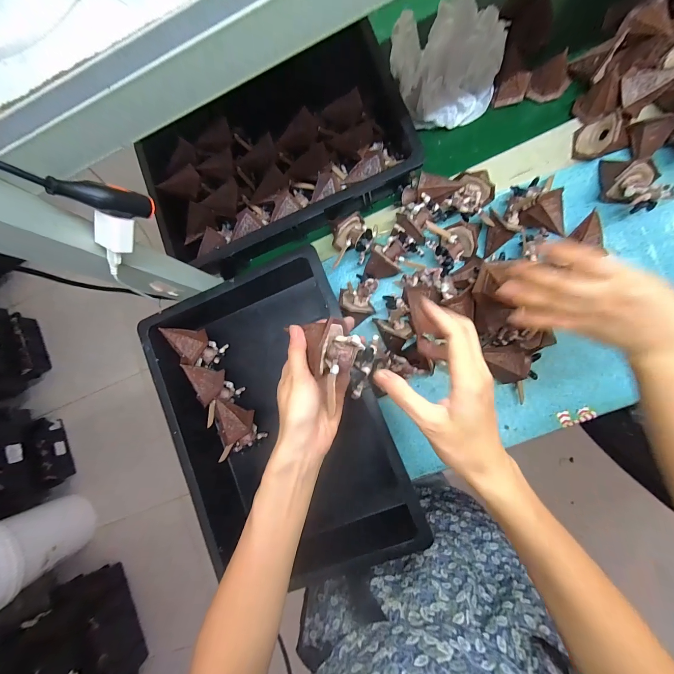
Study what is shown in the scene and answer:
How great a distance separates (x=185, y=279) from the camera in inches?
16.97

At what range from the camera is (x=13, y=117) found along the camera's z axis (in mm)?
202

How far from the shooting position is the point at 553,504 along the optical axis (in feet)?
3.373

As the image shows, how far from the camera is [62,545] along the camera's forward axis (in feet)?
3.705

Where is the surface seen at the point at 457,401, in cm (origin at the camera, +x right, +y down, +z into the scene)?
(9.4, 5.0, 23.2)

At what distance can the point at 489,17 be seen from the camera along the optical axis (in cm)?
39.3

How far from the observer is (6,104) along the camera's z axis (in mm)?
198

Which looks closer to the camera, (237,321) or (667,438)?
(667,438)

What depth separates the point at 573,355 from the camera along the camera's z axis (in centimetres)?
45.1

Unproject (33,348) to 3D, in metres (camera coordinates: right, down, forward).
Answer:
(-1.378, 0.054, 1.358)

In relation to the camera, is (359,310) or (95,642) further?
(95,642)

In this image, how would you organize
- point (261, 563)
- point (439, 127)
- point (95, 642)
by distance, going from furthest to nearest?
point (95, 642) > point (439, 127) > point (261, 563)

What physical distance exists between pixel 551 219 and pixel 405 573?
1.770 feet

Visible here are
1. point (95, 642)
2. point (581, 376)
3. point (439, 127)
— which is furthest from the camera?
point (95, 642)

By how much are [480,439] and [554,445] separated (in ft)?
3.532

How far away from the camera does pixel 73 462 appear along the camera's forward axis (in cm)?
134.4

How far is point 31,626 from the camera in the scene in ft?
3.363

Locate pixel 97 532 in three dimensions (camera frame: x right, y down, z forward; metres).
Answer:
(-1.065, 0.873, 1.332)

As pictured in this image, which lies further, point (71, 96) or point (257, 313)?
point (257, 313)

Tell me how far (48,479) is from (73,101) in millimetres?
1671

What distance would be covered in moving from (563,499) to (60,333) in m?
2.214

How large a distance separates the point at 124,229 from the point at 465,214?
17.58 inches

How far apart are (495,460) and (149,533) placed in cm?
171.7
